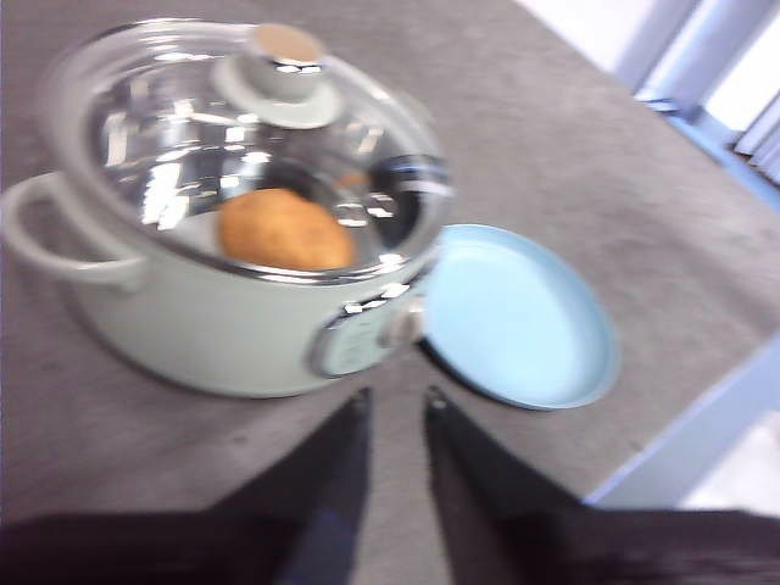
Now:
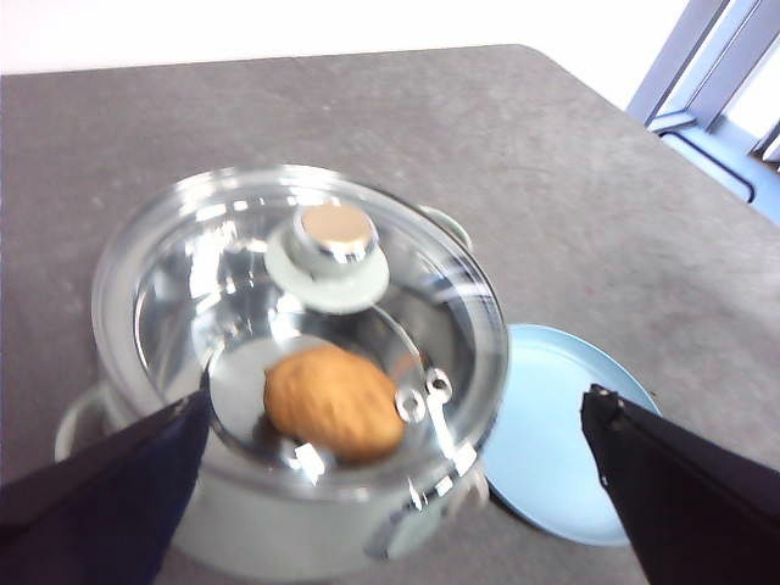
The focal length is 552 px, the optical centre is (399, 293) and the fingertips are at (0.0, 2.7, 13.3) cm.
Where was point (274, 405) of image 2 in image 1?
[224, 234]
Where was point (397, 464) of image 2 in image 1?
[337, 271]
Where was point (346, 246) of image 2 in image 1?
[295, 62]
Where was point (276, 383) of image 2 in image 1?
[227, 214]
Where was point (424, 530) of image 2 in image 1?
[362, 354]
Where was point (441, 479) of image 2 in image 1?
[380, 293]
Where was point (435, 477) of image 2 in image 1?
[374, 290]
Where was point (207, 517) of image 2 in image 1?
[149, 304]
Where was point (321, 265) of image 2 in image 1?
[271, 79]
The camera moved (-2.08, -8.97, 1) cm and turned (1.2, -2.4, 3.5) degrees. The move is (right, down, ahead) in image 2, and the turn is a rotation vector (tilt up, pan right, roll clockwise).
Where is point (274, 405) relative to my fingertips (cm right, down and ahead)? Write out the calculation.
In image 1: (224, 234)
Lens distortion: small
Without the rotation = (224, 234) rotated by (-1.2, 2.4, -3.5) degrees = (247, 256)
Shift in y = 256 - 405 = -149 px
Pixels from centre = 256 - 293 = -37 px
Depth = (focal length × move down - pixels from centre × move ahead) / shift = (552 × (-8.97) - (-37) × 1) / (-149) = (-4951.44 - (-37)) / (-149) = -4914.44 / (-149) = 33.0 cm
Right of the camera = (x - centre x) × depth / focal length = (274 - 399) × 33.0 / 552 = -7.5 cm
Down from the camera = (y - centre y) × depth / focal length = (405 - 293) × 33.0 / 552 = 6.7 cm
From the fingertips = (right, down, depth) - fingertips = (-7.5, 6.7, 33.0) - (0.0, 2.7, 13.3) = (-7.5, 4.0, 19.7) cm
If I closed now, would that point be between the fingertips? no
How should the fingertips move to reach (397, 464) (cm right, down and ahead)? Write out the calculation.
In image 1: (337, 271)
Lens distortion: small
Without the rotation = (337, 271) rotated by (-1.2, 2.4, -3.5) degrees = (359, 286)
Shift in y = 286 - 464 = -178 px
Pixels from centre = 286 - 293 = -7 px
Depth = (focal length × move down - pixels from centre × move ahead) / shift = (552 × (-8.97) - (-7) × 1) / (-178) = (-4951.44 - (-7)) / (-178) = -4944.44 / (-178) = 27.8 cm
Right of the camera = (x - centre x) × depth / focal length = (397 - 399) × 27.8 / 552 = -0.1 cm
Down from the camera = (y - centre y) × depth / focal length = (464 - 293) × 27.8 / 552 = 8.6 cm
From the fingertips = (right, down, depth) - fingertips = (-0.1, 8.6, 27.8) - (0.0, 2.7, 13.3) = (-0.1, 5.9, 14.5) cm
If I closed now, would that point be between the fingertips? no
